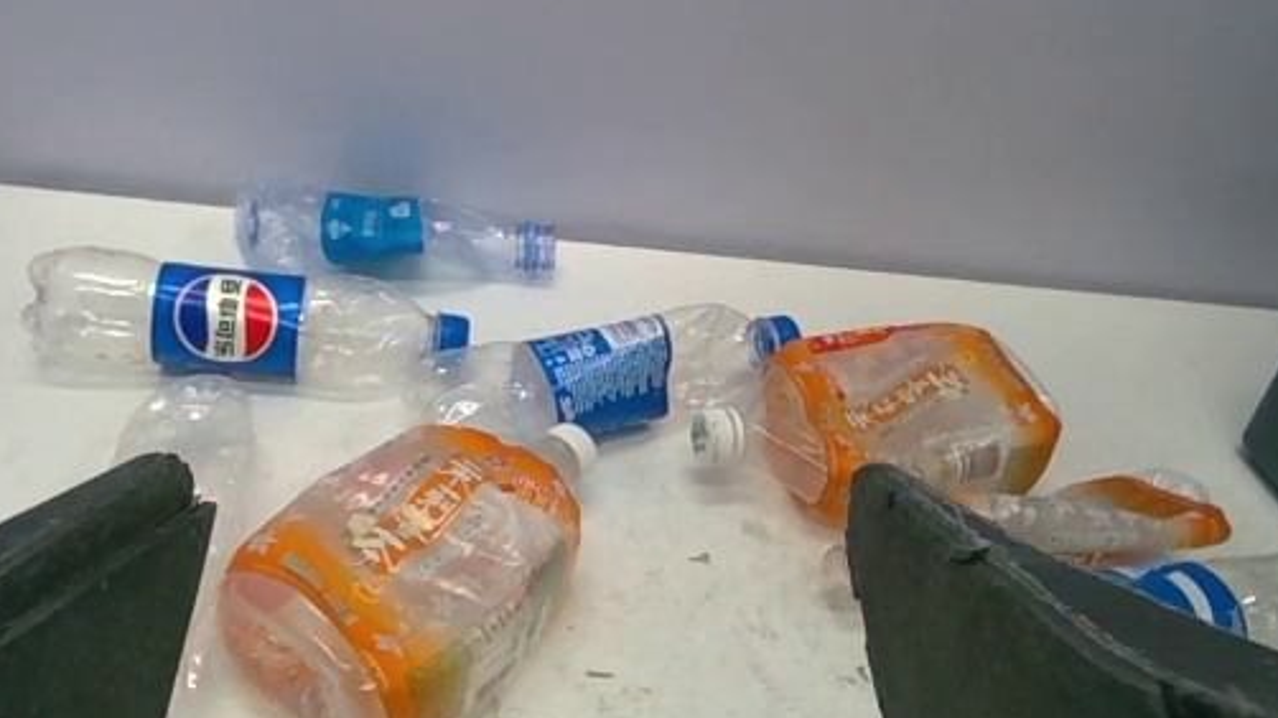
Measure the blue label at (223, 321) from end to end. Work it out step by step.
Real span ≈ 7.4 cm
Edges: (154, 315), (299, 329)
Apparent span = √((299 - 154)² + (329 - 315)²) = 146 px
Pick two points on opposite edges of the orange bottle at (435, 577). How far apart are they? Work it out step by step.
Real span ≈ 11.4 cm
Edges: (342, 466), (512, 669)
Apparent span = √((512 - 342)² + (669 - 466)²) = 265 px
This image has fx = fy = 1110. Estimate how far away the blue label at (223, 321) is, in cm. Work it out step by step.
Depth = focal length × real span / apparent span = 1110 × 7.4 / 146 = 56.3 cm
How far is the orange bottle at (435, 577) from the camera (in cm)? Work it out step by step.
Depth = focal length × real span / apparent span = 1110 × 11.4 / 265 = 47.8 cm
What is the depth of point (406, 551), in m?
0.454
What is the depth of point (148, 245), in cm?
69.3
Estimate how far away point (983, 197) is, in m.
0.760
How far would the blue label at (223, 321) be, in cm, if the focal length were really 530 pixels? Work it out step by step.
Depth = focal length × real span / apparent span = 530 × 7.4 / 146 = 26.9 cm
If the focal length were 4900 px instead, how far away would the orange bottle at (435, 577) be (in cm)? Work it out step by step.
Depth = focal length × real span / apparent span = 4900 × 11.4 / 265 = 210.8 cm
